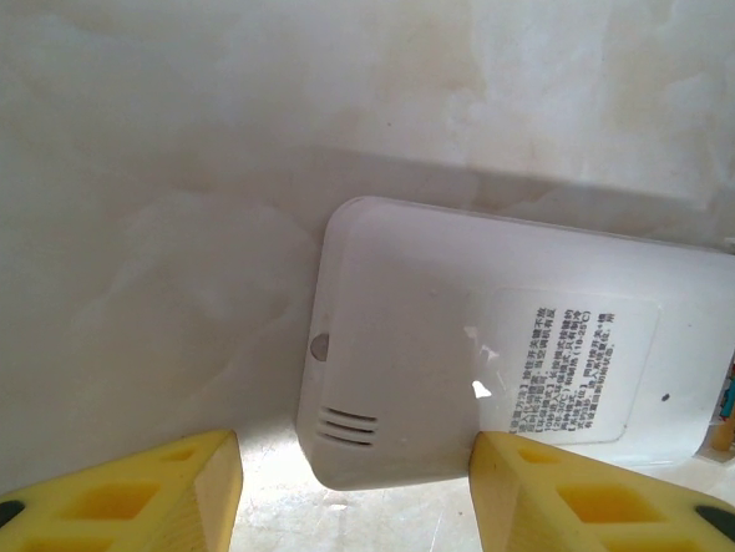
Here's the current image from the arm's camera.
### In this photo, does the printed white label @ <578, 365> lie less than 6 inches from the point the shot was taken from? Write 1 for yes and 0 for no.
1

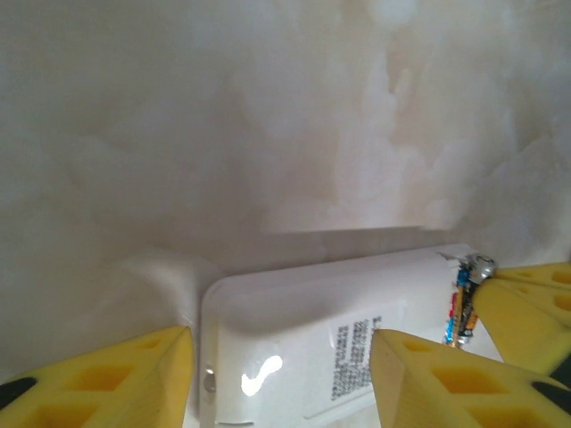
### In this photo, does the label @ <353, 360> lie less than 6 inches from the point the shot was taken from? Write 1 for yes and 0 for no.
1

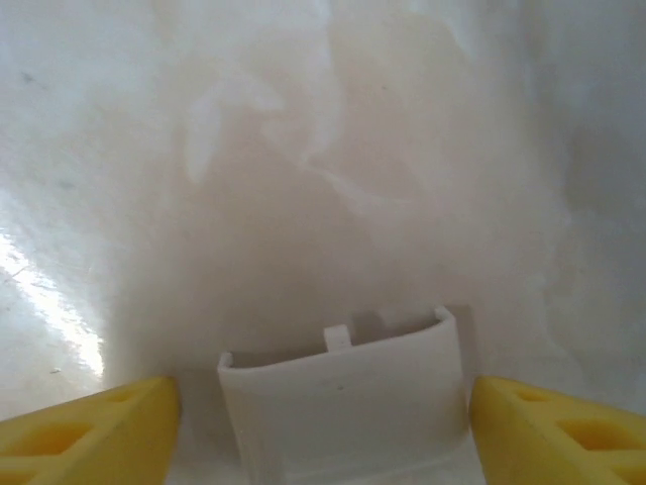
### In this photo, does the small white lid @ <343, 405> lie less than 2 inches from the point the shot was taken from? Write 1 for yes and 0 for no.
0

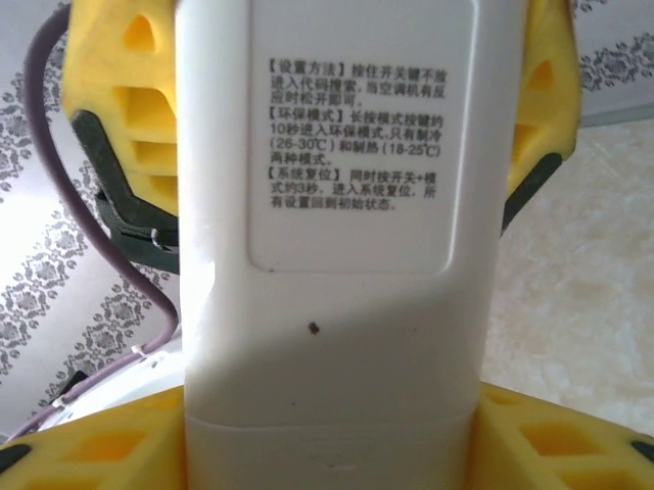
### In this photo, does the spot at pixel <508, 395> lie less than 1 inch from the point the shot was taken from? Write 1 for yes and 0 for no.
0

